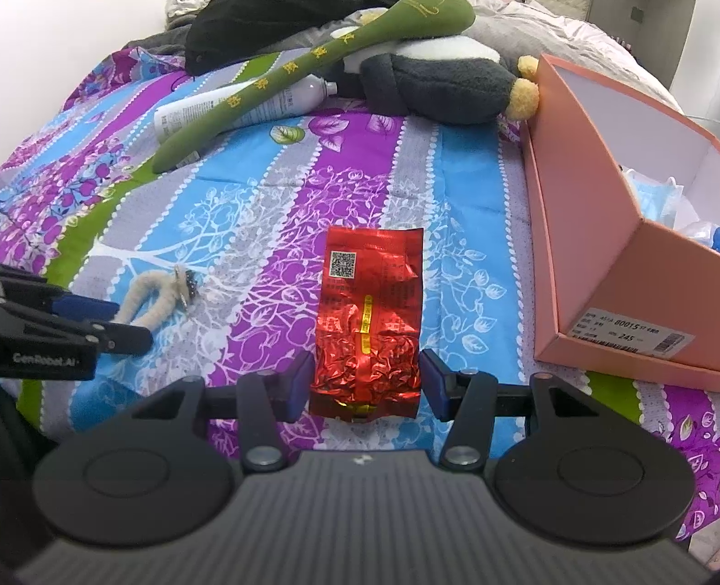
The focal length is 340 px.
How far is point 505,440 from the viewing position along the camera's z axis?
0.528 ft

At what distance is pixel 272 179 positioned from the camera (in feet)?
0.973

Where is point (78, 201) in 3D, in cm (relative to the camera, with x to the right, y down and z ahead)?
(-33.6, -10.3, 28.8)

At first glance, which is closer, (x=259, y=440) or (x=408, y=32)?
(x=259, y=440)

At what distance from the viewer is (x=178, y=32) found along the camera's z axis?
2.100 ft

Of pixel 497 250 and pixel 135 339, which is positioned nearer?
pixel 135 339

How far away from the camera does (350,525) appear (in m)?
0.042

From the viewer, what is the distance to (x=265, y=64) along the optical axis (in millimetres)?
479

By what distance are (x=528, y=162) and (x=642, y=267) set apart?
230mm

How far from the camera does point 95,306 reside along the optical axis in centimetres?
18.5

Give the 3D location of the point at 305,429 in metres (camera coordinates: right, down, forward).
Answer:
(-0.030, 0.075, 0.174)

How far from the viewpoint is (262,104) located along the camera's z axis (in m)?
0.337

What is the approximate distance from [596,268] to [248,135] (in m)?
0.365

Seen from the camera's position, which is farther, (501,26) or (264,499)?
(501,26)

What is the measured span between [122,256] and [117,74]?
28.11 inches

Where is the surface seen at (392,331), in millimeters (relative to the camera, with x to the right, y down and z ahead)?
(15, 18, 152)

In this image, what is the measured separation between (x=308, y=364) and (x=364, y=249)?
0.063m

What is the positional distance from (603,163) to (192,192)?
330mm

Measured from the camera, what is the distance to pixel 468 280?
8.71 inches

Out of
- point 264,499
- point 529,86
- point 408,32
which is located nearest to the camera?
point 264,499

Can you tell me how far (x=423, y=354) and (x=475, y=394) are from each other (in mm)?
52

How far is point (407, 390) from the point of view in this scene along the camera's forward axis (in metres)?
0.143

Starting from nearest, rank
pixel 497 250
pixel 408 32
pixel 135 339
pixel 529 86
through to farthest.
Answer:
pixel 135 339 < pixel 497 250 < pixel 529 86 < pixel 408 32
